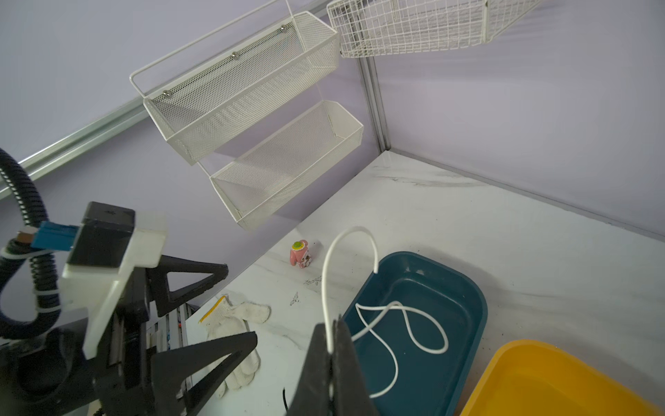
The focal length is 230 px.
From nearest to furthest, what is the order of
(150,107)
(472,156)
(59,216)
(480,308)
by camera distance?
(480,308)
(150,107)
(59,216)
(472,156)

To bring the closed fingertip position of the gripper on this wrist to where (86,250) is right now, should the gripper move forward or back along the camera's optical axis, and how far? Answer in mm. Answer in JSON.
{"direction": "forward", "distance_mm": 47}

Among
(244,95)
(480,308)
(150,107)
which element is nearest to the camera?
(480,308)

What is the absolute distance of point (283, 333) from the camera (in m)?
0.449

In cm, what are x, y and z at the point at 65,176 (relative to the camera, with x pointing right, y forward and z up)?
(-44.8, 39.6, 3.8)

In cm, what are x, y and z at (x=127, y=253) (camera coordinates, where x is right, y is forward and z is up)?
(-13.3, 15.4, -3.3)

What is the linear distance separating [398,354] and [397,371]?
0.021 metres

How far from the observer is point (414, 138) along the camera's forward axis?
66.6cm

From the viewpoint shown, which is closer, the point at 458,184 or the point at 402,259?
the point at 402,259

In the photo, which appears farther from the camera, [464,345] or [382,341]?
[382,341]

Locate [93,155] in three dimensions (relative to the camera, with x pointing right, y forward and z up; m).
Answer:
(-0.408, 0.404, 0.074)

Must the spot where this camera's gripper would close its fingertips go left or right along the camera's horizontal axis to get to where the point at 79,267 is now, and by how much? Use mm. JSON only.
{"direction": "left", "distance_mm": 151}

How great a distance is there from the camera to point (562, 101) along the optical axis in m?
0.359

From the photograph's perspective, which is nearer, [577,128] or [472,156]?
[577,128]

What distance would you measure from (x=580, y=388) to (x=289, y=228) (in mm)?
605

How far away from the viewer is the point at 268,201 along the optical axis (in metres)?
0.447

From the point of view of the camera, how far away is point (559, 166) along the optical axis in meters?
0.413

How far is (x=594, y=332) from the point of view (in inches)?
11.68

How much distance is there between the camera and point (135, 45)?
0.383 metres

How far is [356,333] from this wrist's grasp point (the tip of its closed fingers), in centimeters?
33.5

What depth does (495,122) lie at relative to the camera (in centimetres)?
45.9

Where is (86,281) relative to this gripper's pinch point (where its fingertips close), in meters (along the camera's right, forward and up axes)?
(-0.151, 0.052, 0.003)

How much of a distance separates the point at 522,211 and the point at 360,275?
1.079ft

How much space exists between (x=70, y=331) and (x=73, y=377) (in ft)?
0.089

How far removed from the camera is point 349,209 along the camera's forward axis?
615 mm

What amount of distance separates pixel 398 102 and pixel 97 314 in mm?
672

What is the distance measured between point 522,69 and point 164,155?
25.73 inches
